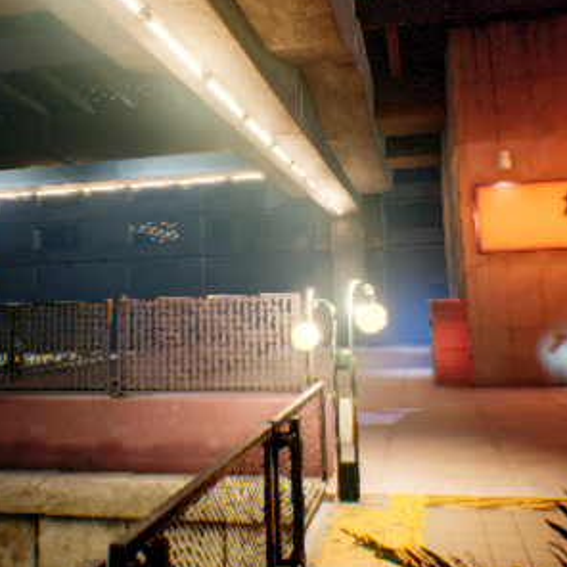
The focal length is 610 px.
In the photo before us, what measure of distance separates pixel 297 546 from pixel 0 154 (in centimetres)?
2084

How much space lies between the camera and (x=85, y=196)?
146 feet

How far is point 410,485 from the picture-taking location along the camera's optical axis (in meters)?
7.09

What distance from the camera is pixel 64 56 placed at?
17.3 meters

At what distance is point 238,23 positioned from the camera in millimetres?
9402

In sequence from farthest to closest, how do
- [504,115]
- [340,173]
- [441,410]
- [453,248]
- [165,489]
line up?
[340,173] > [453,248] > [504,115] > [441,410] > [165,489]

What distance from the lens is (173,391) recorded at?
780 centimetres

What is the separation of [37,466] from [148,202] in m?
36.6

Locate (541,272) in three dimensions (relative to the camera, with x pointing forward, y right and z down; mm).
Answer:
(14289, 6027, -306)

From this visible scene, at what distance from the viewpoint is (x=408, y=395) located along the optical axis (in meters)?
13.6

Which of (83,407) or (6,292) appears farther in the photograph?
(6,292)

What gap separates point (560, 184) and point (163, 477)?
11.2 metres

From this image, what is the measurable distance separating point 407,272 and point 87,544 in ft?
110

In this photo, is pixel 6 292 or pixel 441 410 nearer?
pixel 441 410

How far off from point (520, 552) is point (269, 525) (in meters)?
2.09

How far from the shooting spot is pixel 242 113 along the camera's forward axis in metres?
12.8

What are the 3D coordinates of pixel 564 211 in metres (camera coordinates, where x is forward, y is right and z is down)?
(14.01, 6.51, -1.71)

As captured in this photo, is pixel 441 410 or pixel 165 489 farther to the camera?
pixel 441 410

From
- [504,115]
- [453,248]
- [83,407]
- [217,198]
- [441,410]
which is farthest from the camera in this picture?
[217,198]

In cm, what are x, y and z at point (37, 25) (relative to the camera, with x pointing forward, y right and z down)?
(1483, -616, -649)

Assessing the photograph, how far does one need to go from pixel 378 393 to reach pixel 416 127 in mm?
9705

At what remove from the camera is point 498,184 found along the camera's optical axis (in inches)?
565

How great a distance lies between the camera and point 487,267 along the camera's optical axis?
14.6 meters
